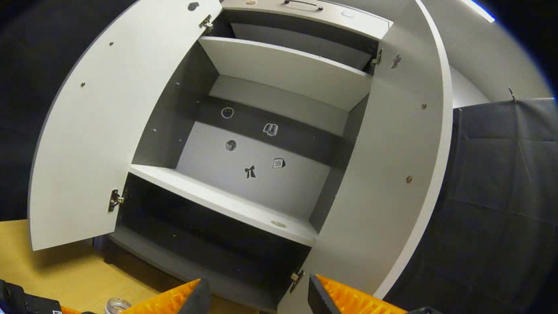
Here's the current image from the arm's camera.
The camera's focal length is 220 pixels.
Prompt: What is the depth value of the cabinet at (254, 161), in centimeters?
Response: 67.1

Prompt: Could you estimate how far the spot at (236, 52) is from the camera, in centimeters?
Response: 54.2

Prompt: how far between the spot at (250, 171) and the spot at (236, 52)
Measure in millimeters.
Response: 423

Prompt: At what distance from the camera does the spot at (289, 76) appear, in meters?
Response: 0.613

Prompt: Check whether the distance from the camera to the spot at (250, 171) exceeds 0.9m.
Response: Nope

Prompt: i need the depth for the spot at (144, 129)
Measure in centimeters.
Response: 43.1

